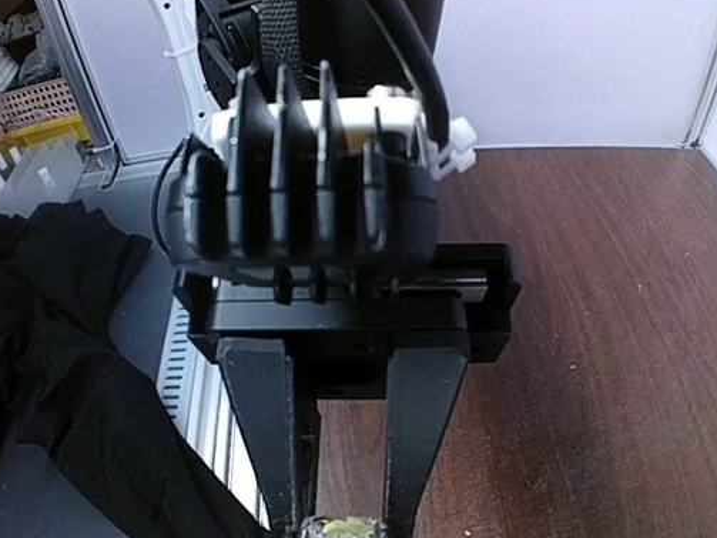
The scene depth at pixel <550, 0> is 57 centimetres.
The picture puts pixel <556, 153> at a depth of 68 centimetres.
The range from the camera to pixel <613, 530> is 34 centimetres.
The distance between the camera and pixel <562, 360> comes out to 45 centimetres.
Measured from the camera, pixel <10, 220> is 57 centimetres away.
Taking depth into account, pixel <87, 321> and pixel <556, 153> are 67 centimetres apart.
